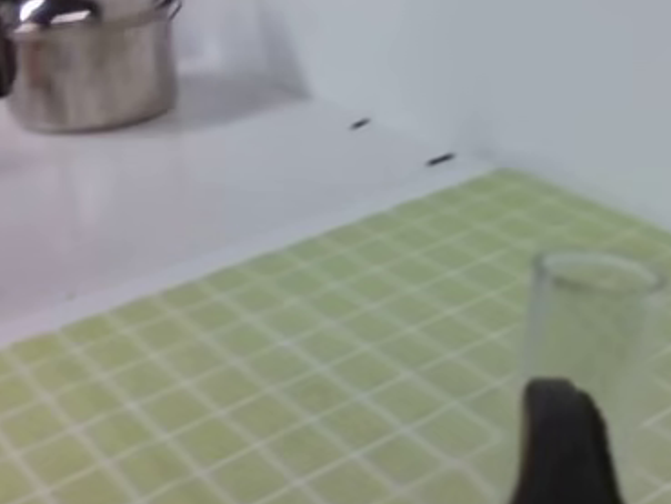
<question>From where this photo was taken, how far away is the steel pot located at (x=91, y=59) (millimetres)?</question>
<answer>1156</answer>
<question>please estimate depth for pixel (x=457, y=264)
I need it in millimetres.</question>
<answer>859</answer>
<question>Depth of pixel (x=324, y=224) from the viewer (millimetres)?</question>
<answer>944</answer>
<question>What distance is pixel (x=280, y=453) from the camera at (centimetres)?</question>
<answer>66</answer>
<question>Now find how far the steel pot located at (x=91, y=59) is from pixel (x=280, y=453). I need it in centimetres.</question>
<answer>63</answer>
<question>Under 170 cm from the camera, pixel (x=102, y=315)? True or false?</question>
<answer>true</answer>
